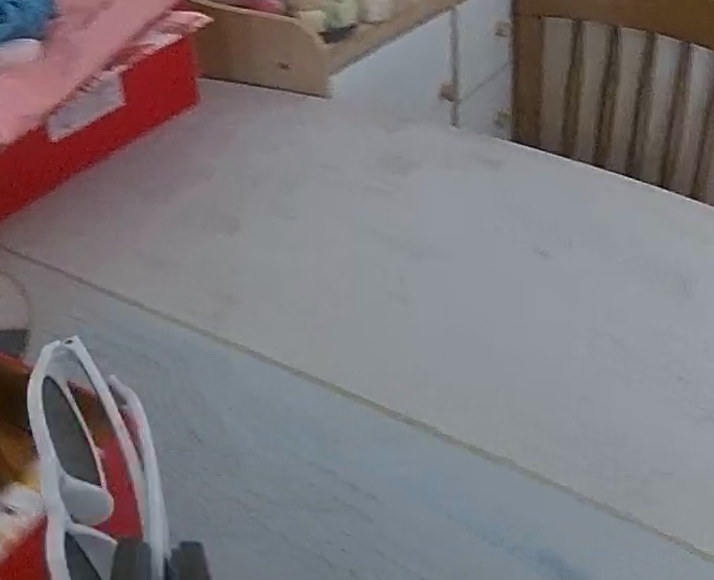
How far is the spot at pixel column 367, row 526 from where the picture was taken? 0.338 metres.
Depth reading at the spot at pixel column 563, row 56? 1.130 metres.
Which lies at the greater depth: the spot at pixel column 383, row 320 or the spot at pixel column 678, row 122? The spot at pixel column 678, row 122.
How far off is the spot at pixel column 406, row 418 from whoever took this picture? 0.392 metres.
